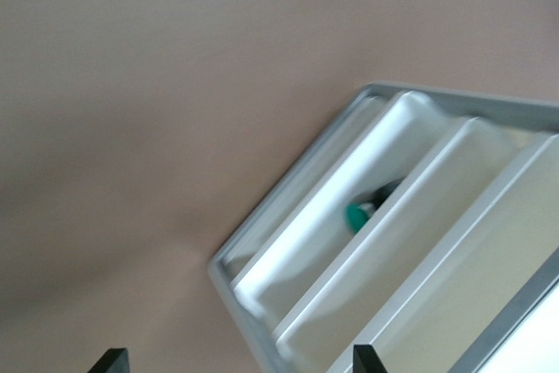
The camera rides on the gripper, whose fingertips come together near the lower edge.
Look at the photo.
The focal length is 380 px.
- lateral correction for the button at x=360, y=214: right
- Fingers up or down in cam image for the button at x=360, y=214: up
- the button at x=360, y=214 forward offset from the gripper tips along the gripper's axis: 22.0 centimeters
